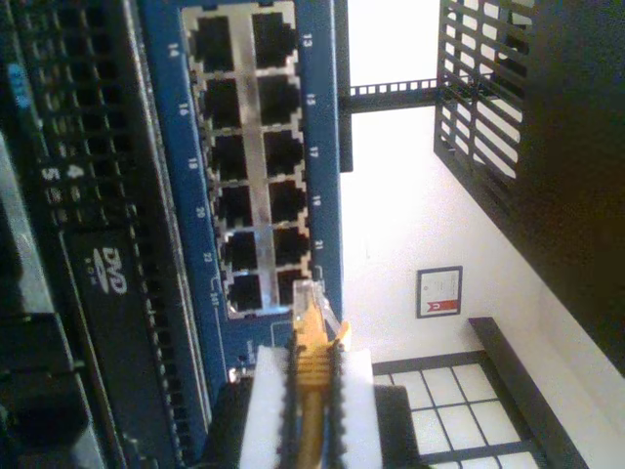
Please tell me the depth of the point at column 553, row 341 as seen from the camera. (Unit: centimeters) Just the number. 401.0
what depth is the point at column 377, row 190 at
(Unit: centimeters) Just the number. 324.5
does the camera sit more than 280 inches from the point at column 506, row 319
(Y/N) N
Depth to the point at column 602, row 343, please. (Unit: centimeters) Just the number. 32.4
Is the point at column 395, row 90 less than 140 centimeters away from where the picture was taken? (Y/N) Y
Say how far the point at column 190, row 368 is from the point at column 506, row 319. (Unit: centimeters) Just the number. 422.4
